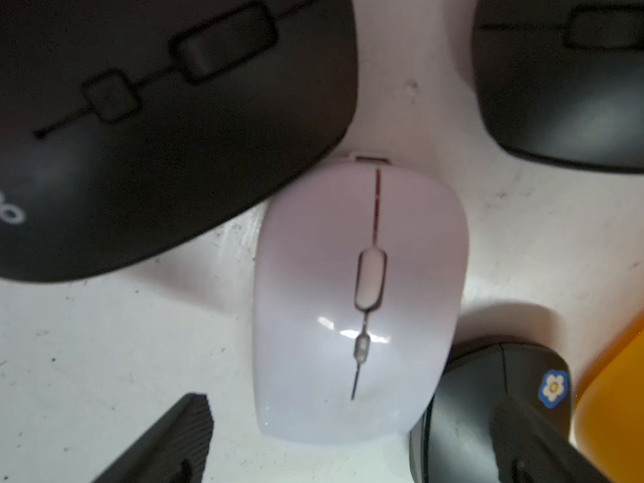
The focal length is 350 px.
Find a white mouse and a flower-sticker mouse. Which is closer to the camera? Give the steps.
White mouse: at (362, 246), depth ≈ 8.2 cm
Flower-sticker mouse: at (555, 384), depth ≈ 12.0 cm
Depths: 8.2 < 12.0
Closer: white mouse
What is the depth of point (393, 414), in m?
0.110
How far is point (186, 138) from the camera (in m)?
0.061
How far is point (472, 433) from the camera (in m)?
0.121
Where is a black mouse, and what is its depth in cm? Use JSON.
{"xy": [102, 73], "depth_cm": 5.3}
